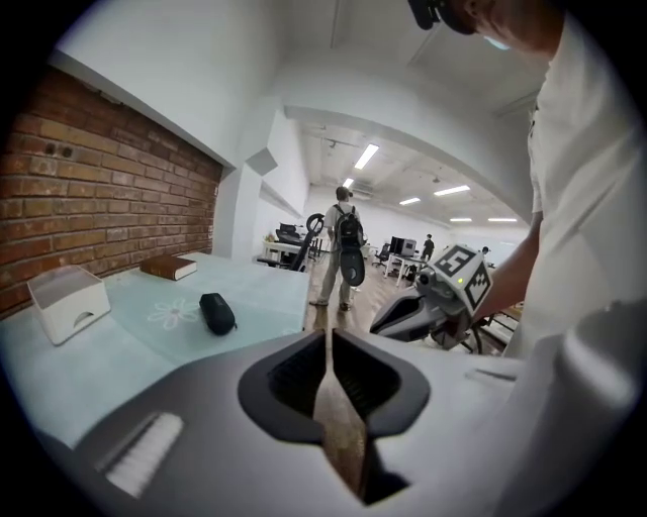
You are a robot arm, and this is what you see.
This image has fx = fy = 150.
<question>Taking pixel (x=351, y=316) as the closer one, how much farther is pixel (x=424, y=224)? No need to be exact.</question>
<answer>about 11 feet</answer>
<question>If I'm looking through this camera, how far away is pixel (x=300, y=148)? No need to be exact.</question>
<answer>about 11 feet</answer>
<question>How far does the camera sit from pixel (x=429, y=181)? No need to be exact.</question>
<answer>about 13 feet</answer>
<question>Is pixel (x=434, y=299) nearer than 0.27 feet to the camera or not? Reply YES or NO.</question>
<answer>NO</answer>
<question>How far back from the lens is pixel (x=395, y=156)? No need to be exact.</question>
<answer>about 10 feet</answer>
